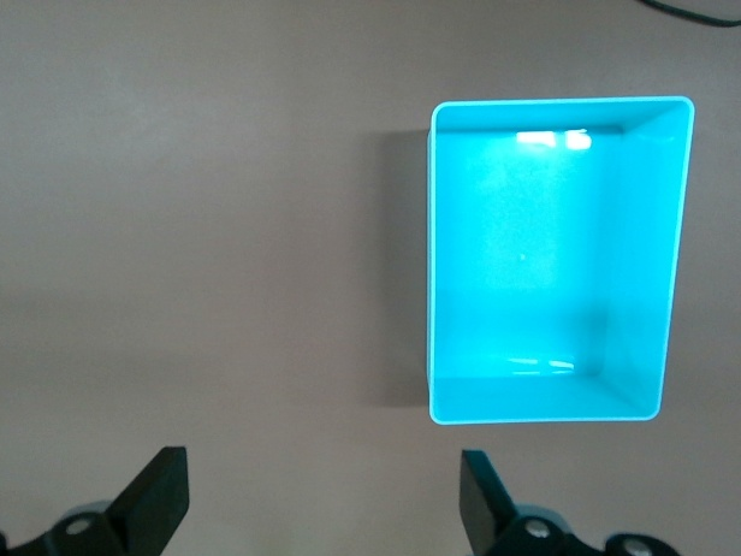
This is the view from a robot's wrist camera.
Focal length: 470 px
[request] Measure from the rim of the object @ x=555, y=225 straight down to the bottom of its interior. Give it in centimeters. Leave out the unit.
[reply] 10.0
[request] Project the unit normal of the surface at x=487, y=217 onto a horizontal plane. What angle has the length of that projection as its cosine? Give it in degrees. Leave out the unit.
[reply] 90
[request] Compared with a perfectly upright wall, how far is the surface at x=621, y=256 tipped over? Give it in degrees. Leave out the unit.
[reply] 5
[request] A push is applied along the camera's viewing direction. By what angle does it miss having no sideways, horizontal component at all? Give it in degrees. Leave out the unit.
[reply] 10
